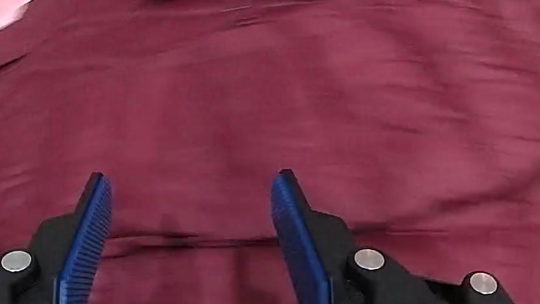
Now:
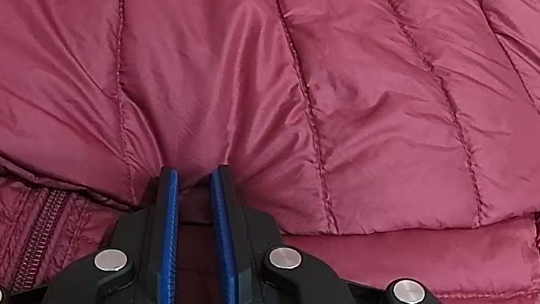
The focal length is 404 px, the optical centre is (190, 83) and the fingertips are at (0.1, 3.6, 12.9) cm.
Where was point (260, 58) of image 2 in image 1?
[316, 125]
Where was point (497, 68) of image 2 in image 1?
[502, 60]
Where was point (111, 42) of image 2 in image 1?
[209, 140]
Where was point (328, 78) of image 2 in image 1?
[367, 125]
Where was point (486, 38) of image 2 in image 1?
[490, 36]
